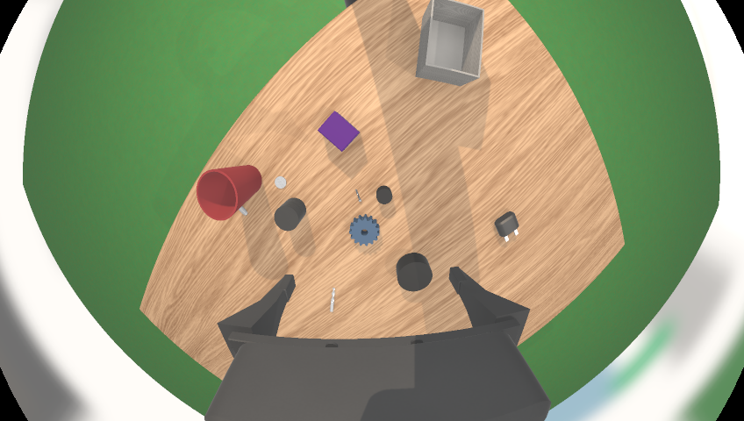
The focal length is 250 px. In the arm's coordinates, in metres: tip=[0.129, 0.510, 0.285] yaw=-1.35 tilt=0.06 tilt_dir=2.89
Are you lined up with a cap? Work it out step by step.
Cap: at (383, 195)
Where the gripper would land: (372, 189)
Error right in the picture ≈ 0.017 m
Error up in the picture ≈ -0.004 m
Picture right, in the arm's axes = (cos(yaw), sin(yaw)) = (cos(-1.35), sin(-1.35)) = (0.219, -0.976)
Picture up, in the arm's axes = (-sin(yaw), cos(yaw)) = (0.976, 0.219)
Move = error right * picture right + error up * picture up = 0.017 * (0.219, -0.976) + (-0.004) * (0.976, 0.219) = (0.000, -0.017) m
Goal = tip + move = (0.129, 0.510) + (0.000, -0.017) = (0.129, 0.493) m
Distance to move = sqrt(0.000^2 + (-0.017)^2) = 0.017 m
Lined up (within 0.02 m)? 0.017 < 0.02, so yes
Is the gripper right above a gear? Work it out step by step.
Gear: at (365, 234)
Where the gripper would land: (372, 189)
Error right in the picture ≈ -0.015 m
Error up in the picture ≈ -0.070 m
Picture right, in the arm's axes = (cos(yaw), sin(yaw)) = (cos(-1.35), sin(-1.35)) = (0.219, -0.976)
Picture up, in the arm's axes = (-sin(yaw), cos(yaw)) = (0.976, 0.219)
Move = error right * picture right + error up * picture up = -0.015 * (0.219, -0.976) + (-0.070) * (0.976, 0.219) = (-0.072, -0.001) m
Goal = tip + move = (0.129, 0.510) + (-0.072, -0.001) = (0.057, 0.509) m
Distance to move = sqrt((-0.072)^2 + (-0.001)^2) = 0.072 m
Lined up (within 0.02 m)? 0.072 >= 0.02, so no
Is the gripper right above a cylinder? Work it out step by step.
Cylinder: at (289, 214)
Where the gripper would land: (372, 189)
Error right in the picture ≈ -0.123 m
Error up in the picture ≈ -0.020 m
Picture right, in the arm's axes = (cos(yaw), sin(yaw)) = (cos(-1.35), sin(-1.35)) = (0.219, -0.976)
Picture up, in the arm's axes = (-sin(yaw), cos(yaw)) = (0.976, 0.219)
Move = error right * picture right + error up * picture up = -0.123 * (0.219, -0.976) + (-0.020) * (0.976, 0.219) = (-0.046, 0.116) m
Goal = tip + move = (0.129, 0.510) + (-0.046, 0.116) = (0.083, 0.626) m
Distance to move = sqrt((-0.046)^2 + 0.116^2) = 0.125 m
Lined up (within 0.02 m)? 0.125 >= 0.02, so no
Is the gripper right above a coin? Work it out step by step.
Coin: at (280, 181)
Where the gripper would land: (372, 189)
Error right in the picture ≈ -0.150 m
Error up in the picture ≈ 0.021 m
Picture right, in the arm's axes = (cos(yaw), sin(yaw)) = (cos(-1.35), sin(-1.35)) = (0.219, -0.976)
Picture up, in the arm's axes = (-sin(yaw), cos(yaw)) = (0.976, 0.219)
Move = error right * picture right + error up * picture up = -0.150 * (0.219, -0.976) + 0.021 * (0.976, 0.219) = (-0.012, 0.151) m
Goal = tip + move = (0.129, 0.510) + (-0.012, 0.151) = (0.117, 0.661) m
Distance to move = sqrt((-0.012)^2 + 0.151^2) = 0.151 m
Lined up (within 0.02 m)? 0.151 >= 0.02, so no
